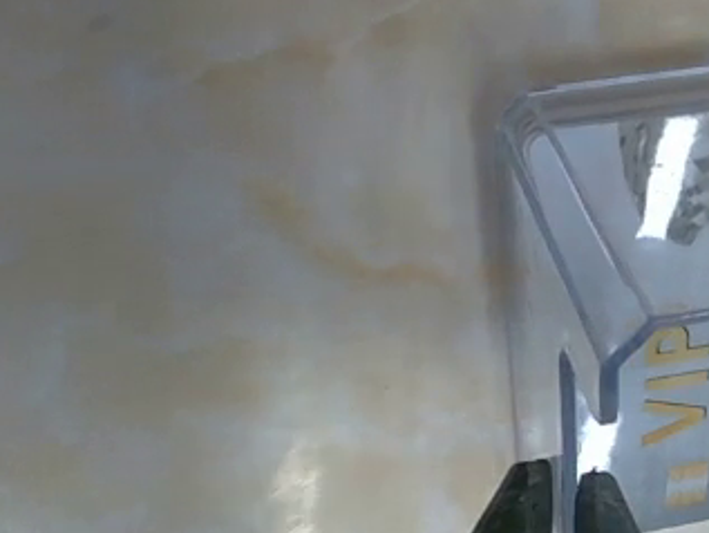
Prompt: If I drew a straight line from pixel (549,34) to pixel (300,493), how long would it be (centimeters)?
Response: Around 9.4 centimetres

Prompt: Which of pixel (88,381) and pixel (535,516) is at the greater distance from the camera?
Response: Pixel (88,381)

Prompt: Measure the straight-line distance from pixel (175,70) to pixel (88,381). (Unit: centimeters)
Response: Around 5.5 centimetres

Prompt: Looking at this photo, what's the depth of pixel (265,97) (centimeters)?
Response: Around 14.4 centimetres

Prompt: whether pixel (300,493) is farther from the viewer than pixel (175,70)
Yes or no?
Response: Yes

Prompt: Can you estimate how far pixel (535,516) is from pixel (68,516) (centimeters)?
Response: Around 9.9 centimetres

